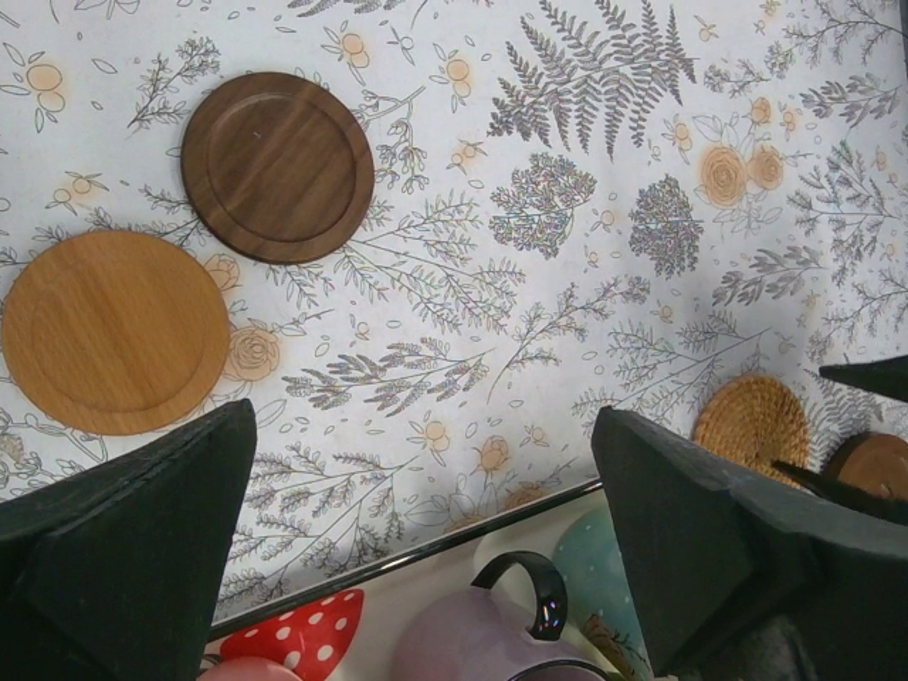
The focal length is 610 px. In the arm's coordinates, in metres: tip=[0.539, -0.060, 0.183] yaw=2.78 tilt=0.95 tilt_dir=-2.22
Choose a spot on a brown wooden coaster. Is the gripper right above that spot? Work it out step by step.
Brown wooden coaster: pixel (275, 148)
Spot straight below the gripper: (305, 390)
Offset right in the picture ≈ -0.018 m
Offset up in the picture ≈ 0.115 m
Picture right, in the arm's axes = (cos(yaw), sin(yaw)) = (cos(2.78), sin(2.78)) = (-0.935, 0.354)
Picture up, in the arm's axes = (-sin(yaw), cos(yaw)) = (-0.354, -0.935)
Move = offset right · picture right + offset up · picture up = -0.018 · (-0.935, 0.354) + 0.115 · (-0.354, -0.935) = (-0.024, -0.114) m
Target = tip + move = (0.539, -0.060) + (-0.024, -0.114) = (0.515, -0.174) m
Distance to move = √((-0.024)² + (-0.114)²) = 0.116 m
Lined up (within 0.02 m)? 0.116 ≥ 0.02, so no
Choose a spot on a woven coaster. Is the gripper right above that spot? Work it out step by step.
Woven coaster: pixel (752, 426)
Spot straight below the gripper: (305, 390)
Offset right in the picture ≈ 0.304 m
Offset up in the picture ≈ -0.028 m
Picture right, in the arm's axes = (cos(yaw), sin(yaw)) = (cos(2.78), sin(2.78)) = (-0.935, 0.354)
Picture up, in the arm's axes = (-sin(yaw), cos(yaw)) = (-0.354, -0.935)
Move = offset right · picture right + offset up · picture up = 0.304 · (-0.935, 0.354) + (-0.028) · (-0.354, -0.935) = (-0.274, 0.134) m
Target = tip + move = (0.539, -0.060) + (-0.274, 0.134) = (0.265, 0.074) m
Distance to move = √((-0.274)² + 0.134²) = 0.305 m
Lined up (within 0.02 m)? 0.305 ≥ 0.02, so no
